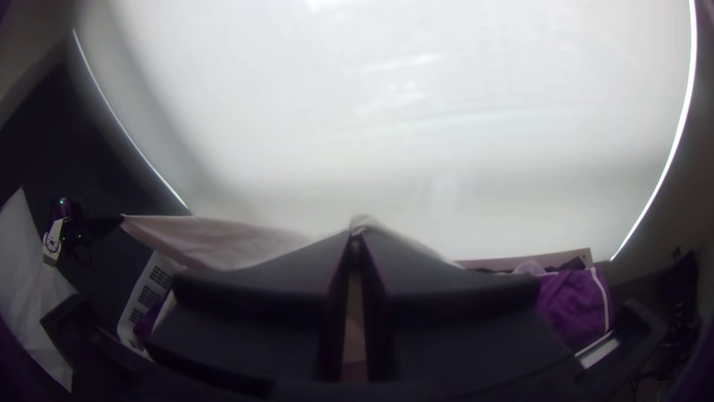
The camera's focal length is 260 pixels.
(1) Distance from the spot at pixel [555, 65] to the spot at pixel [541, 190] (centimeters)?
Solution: 27.3cm
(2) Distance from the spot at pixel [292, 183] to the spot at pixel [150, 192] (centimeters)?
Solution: 130.0cm
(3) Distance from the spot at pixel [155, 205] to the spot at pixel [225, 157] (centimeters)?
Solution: 126.9cm
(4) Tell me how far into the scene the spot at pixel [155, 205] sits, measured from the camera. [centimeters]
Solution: 136.2cm
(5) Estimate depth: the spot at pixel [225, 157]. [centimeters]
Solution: 67.4cm
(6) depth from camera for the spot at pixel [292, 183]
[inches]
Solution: 25.9in
